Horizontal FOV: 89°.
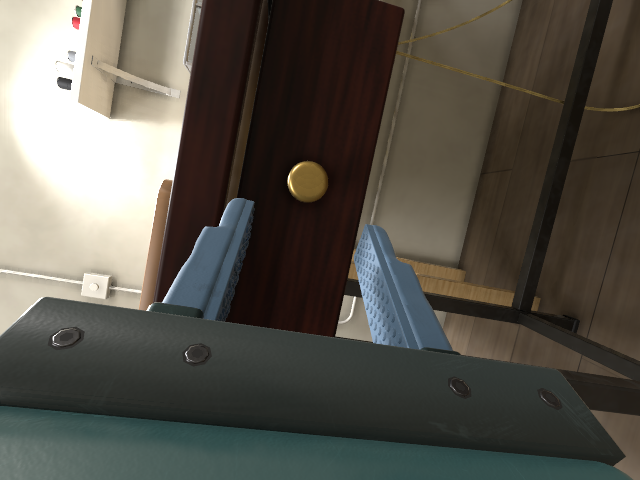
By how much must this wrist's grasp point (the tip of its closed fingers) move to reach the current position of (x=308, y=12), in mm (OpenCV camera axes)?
(-1, -144, 58)

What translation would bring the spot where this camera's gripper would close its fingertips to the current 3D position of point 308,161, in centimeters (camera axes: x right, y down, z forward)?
(-0.1, -4.4, 4.9)

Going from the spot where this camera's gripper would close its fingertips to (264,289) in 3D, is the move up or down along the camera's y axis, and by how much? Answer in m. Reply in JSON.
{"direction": "down", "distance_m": 0.039}

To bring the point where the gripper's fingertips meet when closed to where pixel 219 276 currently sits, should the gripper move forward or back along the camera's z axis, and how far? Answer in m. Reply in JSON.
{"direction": "back", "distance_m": 0.058}

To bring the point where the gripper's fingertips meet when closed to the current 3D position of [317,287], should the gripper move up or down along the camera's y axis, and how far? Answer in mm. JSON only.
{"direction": "down", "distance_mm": 38}

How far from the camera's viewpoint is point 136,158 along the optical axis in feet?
3.317

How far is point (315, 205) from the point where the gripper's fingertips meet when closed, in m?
0.075

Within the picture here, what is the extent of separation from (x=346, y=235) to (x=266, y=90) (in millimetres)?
111

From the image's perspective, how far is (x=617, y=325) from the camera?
2.089ft

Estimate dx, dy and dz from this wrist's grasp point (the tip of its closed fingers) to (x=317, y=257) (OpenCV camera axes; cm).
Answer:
(0.4, 1.7, 7.7)

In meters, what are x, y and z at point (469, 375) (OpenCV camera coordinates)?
(0.031, 0.028, 0.067)

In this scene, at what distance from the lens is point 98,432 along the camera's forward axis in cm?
4.2

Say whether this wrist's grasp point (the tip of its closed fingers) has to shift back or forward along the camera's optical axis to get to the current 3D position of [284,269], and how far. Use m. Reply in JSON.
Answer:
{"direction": "forward", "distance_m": 0.074}

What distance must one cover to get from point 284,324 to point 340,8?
217mm

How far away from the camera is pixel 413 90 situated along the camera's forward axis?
1.104 metres

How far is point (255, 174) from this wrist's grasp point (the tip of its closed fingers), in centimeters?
8.4

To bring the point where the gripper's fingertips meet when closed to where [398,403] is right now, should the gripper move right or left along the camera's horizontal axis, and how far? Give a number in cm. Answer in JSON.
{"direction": "right", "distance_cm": 2.0}

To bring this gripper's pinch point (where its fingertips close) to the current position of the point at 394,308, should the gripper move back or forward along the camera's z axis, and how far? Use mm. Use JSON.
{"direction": "back", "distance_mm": 50}

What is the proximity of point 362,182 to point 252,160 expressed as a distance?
7.7 cm

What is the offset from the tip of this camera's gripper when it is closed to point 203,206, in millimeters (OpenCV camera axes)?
(-64, -16, 43)
